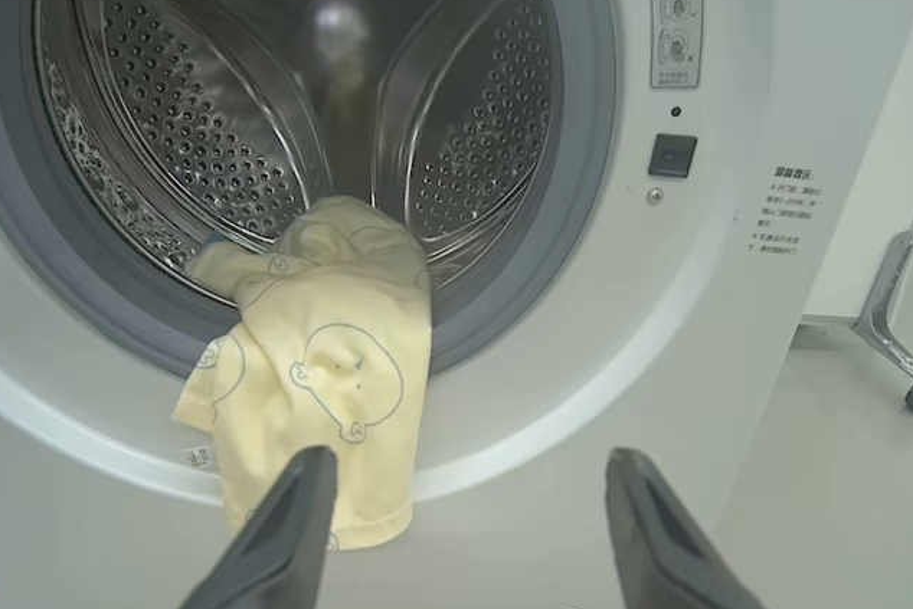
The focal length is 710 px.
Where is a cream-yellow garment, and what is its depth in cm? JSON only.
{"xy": [311, 379], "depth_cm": 42.7}
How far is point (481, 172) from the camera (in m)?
0.740
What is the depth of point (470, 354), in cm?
44.5
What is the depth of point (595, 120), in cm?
36.2
